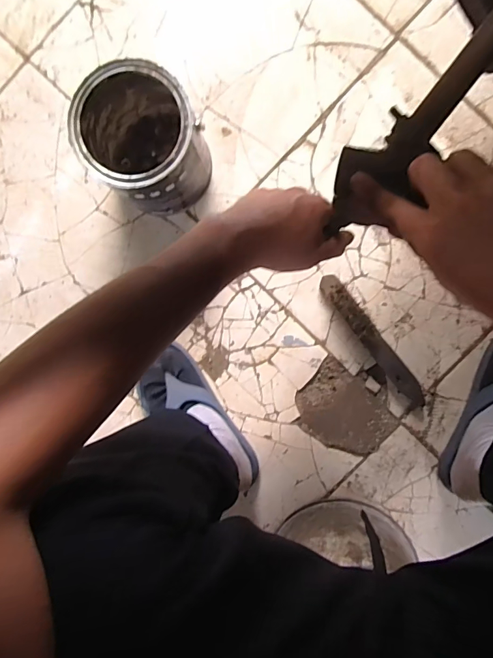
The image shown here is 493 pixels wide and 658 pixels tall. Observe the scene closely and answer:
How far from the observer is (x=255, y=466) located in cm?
61.1

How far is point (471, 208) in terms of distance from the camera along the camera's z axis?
0.229 meters

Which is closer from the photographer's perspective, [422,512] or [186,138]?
[186,138]

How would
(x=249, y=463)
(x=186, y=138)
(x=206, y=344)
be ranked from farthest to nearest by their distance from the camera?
(x=206, y=344), (x=249, y=463), (x=186, y=138)

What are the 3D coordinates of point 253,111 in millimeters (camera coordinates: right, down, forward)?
(10, -332, 632)

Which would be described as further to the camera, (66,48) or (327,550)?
(66,48)

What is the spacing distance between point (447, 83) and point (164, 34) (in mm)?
515

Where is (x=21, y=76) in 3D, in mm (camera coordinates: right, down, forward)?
(-350, -392, 643)

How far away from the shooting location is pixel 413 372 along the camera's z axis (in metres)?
0.622

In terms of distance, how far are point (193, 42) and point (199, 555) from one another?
693mm

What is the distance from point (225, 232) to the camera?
0.973 ft

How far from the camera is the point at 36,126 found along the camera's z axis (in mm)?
651

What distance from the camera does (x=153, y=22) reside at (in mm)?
636

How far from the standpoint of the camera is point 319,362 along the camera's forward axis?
0.638m

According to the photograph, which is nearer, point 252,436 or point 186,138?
point 186,138

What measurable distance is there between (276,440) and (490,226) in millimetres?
479

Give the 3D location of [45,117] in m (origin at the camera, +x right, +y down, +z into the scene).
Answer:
(-0.315, -0.332, 0.651)

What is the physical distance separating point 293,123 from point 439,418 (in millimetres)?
494

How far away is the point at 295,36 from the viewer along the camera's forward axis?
2.037ft

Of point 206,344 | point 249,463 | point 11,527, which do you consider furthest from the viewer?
point 206,344

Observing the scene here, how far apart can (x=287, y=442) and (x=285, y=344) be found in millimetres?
149

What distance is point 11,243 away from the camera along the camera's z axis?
0.658 meters

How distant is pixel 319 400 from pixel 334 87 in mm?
477
